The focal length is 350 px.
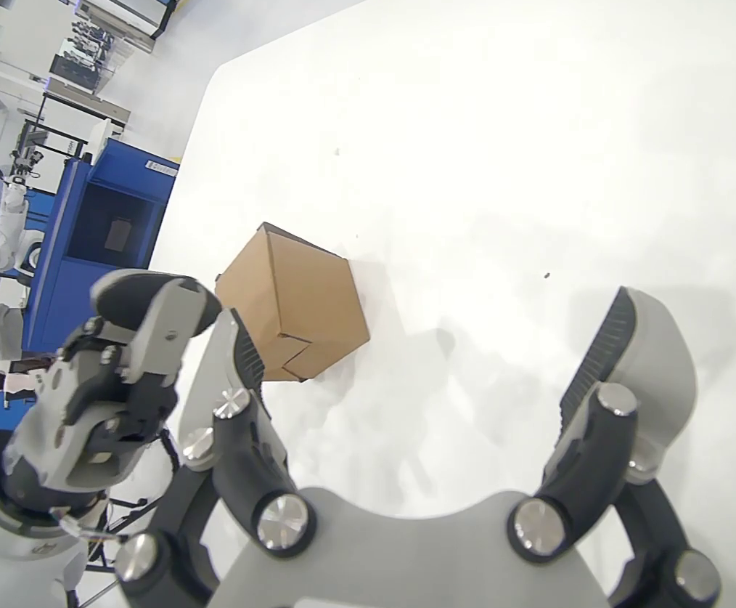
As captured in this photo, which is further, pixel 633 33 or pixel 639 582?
pixel 633 33

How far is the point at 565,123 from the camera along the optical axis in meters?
0.194

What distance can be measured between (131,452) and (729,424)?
0.284 meters

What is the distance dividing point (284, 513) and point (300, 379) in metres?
0.250

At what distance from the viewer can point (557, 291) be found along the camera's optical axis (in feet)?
0.606

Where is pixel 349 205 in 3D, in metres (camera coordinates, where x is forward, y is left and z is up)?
(0.325, 0.011, 0.093)

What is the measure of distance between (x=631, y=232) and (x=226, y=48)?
152.26 inches

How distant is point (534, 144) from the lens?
206 mm

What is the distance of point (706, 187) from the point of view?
142 mm

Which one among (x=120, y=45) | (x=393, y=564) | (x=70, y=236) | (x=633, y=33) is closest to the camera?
(x=393, y=564)

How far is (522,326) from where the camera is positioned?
0.196 m

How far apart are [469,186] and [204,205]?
1.616 ft

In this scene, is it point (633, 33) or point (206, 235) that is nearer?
point (633, 33)

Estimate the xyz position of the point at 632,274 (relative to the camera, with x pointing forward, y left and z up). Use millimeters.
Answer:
(160, -136, 15)

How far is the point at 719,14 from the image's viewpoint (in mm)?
141

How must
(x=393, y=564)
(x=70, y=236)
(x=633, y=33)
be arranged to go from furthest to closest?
(x=70, y=236), (x=633, y=33), (x=393, y=564)

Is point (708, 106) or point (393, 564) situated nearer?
point (393, 564)

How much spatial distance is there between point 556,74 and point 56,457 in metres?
0.351

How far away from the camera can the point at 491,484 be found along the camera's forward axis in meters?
0.195

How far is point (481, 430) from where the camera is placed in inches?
8.04

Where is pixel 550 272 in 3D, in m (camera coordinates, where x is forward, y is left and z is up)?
(0.189, -0.108, 0.019)

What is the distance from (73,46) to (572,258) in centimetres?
681.4

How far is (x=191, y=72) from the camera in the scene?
3573 mm
